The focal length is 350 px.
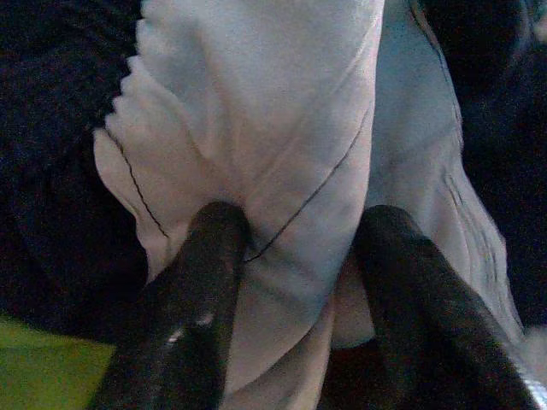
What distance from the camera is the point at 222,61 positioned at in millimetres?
75

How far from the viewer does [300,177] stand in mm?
79

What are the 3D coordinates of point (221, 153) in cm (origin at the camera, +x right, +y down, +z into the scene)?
(-1.3, -1.2, 8.4)

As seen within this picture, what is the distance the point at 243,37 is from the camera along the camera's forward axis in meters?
0.075

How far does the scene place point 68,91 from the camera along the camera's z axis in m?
0.096

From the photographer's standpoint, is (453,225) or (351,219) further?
(453,225)

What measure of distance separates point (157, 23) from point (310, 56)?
0.040 m

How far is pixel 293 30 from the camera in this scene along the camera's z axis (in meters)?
0.073

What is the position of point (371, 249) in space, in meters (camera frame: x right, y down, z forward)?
(0.023, 0.011, 0.082)

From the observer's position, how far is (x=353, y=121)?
75 mm

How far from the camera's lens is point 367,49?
2.72 inches

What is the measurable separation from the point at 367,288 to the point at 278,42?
0.200 ft

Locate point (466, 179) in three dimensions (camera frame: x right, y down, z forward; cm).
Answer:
(5.8, -0.7, 10.6)

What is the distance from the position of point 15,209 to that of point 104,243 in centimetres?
2.3

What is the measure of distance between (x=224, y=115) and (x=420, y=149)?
0.061 metres

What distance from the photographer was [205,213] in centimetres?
8.8

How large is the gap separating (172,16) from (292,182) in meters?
0.048

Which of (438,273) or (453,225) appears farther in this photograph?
(453,225)

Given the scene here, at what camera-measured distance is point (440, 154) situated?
0.106 m

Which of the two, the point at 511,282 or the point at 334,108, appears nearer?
the point at 334,108
